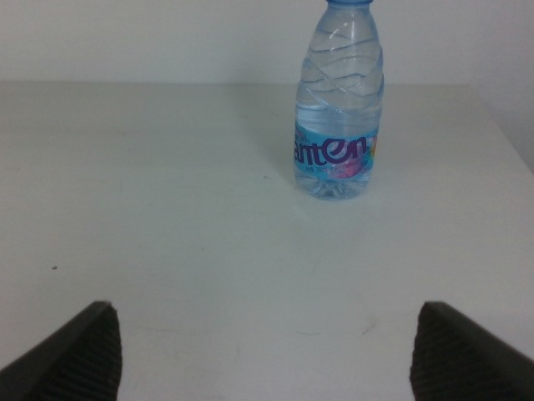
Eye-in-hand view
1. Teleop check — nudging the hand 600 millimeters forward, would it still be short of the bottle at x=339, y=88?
Nope.
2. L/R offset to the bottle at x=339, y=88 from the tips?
Right: 6 centimeters.
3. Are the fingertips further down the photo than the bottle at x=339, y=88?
Yep.
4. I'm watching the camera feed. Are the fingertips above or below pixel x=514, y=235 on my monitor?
Below.
